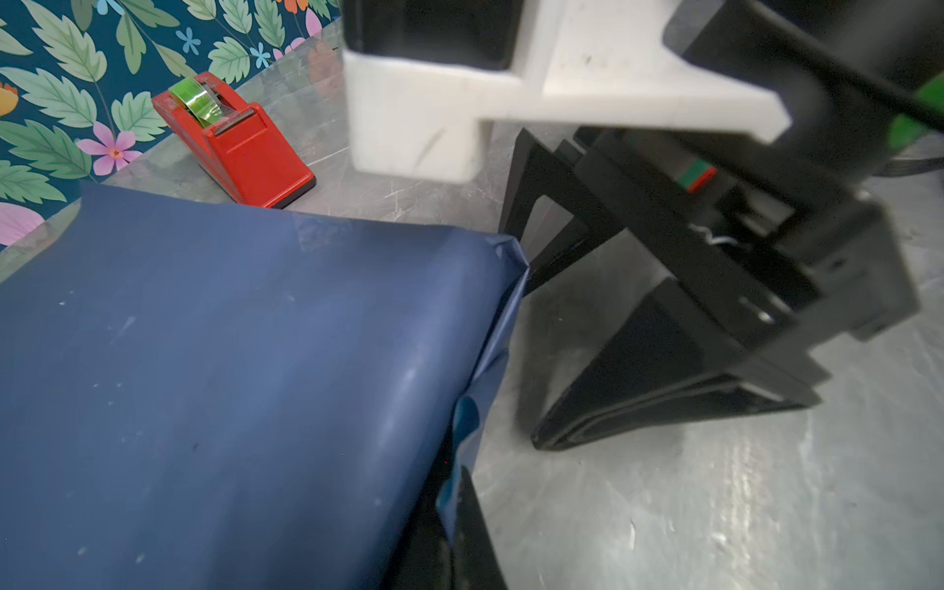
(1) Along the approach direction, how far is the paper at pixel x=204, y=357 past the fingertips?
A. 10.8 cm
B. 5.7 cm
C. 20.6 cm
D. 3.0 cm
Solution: D.
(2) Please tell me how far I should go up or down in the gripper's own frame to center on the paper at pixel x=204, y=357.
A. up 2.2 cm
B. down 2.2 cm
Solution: A.
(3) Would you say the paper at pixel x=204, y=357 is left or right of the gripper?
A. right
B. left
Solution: B.
